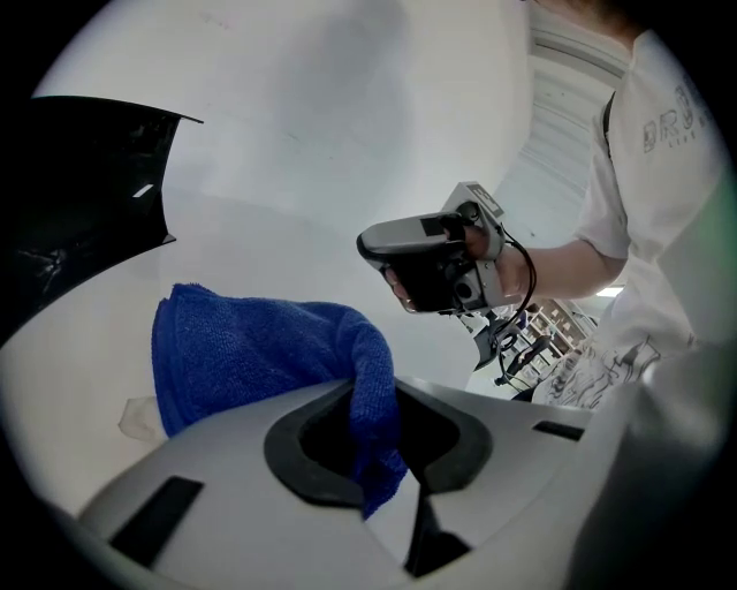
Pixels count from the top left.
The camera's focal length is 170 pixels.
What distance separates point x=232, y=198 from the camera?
11.3 in
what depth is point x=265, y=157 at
10.8 in
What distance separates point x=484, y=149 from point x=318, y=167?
39.2 in
